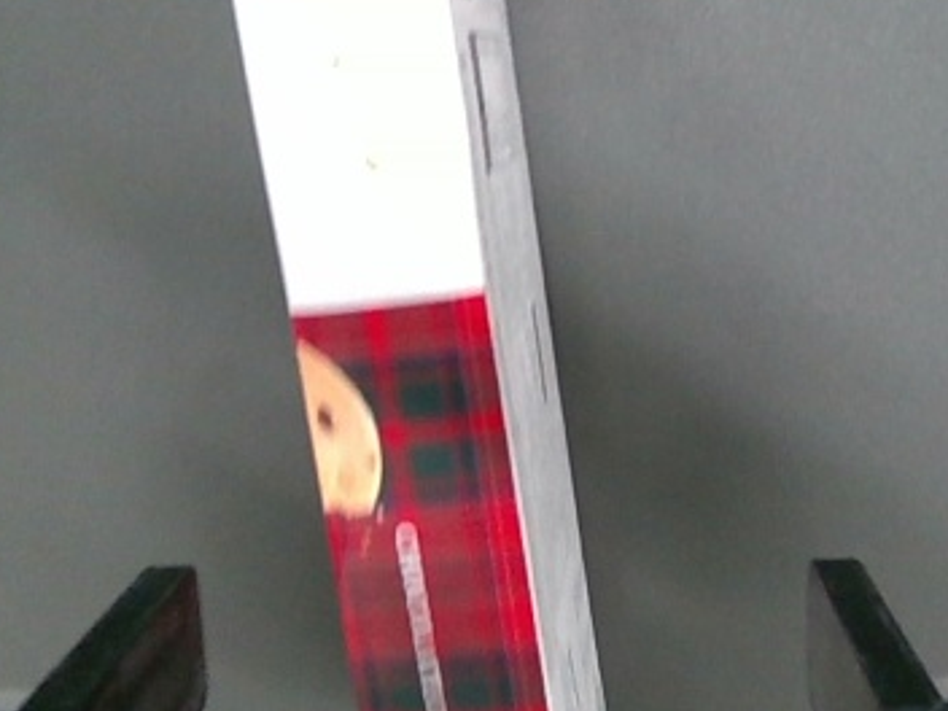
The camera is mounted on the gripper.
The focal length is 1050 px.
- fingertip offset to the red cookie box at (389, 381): 23 millimetres left; 18 millimetres up; 39 millimetres forward
